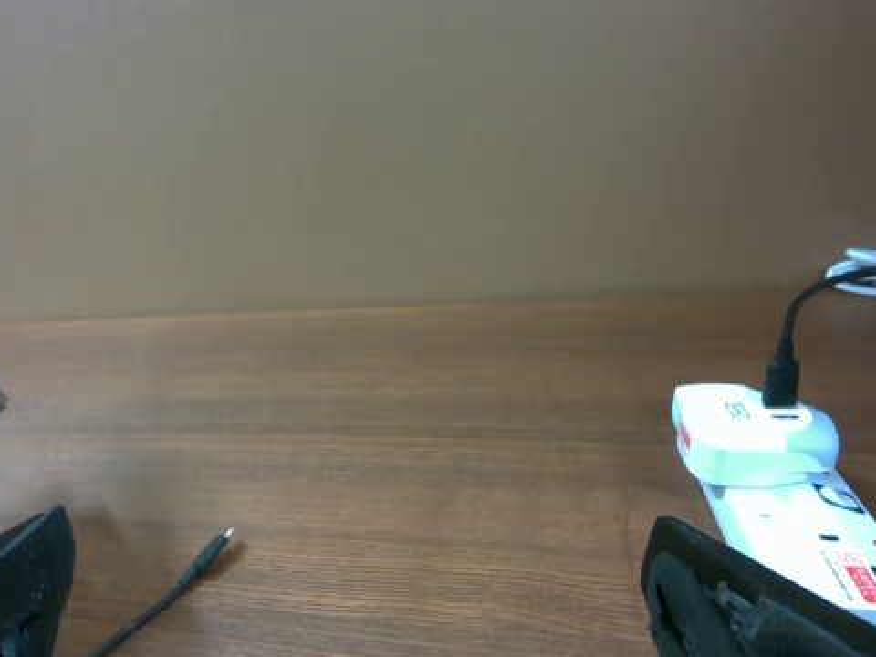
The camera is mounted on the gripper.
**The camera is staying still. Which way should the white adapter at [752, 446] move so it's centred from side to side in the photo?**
left

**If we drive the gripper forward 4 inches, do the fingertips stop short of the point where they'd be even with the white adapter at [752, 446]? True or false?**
true

